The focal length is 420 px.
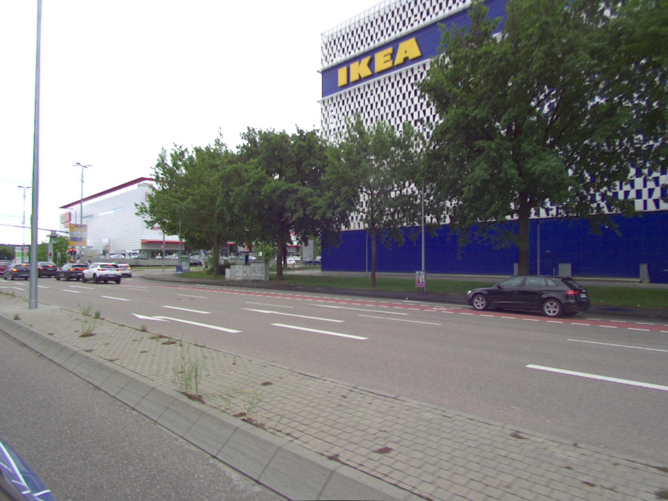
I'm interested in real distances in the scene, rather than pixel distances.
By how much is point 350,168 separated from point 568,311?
53.8 feet

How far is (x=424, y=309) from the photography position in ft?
52.5

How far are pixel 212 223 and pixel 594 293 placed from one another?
33.7 meters

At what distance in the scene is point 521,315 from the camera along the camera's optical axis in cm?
1463

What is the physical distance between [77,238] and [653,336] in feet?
199

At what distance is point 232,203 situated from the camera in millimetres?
31035

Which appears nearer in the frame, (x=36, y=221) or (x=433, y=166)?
(x=36, y=221)

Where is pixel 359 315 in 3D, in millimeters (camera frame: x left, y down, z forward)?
(-824, 2020, 13332)

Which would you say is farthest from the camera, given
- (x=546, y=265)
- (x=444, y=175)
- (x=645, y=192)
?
(x=546, y=265)

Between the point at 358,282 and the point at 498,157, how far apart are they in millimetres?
17049

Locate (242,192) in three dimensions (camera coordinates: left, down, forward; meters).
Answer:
(6.56, -4.04, 29.93)

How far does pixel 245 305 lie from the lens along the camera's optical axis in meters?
16.3

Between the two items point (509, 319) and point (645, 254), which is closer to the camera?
point (509, 319)

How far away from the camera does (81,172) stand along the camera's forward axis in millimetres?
56399

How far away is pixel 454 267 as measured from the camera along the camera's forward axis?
39.3m

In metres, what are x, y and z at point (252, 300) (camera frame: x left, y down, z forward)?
(3.70, 2.22, 19.04)

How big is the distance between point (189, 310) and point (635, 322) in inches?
563

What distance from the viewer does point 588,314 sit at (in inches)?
516

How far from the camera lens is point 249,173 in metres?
34.4

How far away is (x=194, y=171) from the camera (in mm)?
42437

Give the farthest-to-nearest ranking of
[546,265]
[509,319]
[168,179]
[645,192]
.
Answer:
[168,179]
[546,265]
[645,192]
[509,319]

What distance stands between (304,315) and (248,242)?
44465 mm

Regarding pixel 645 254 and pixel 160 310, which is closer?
pixel 160 310
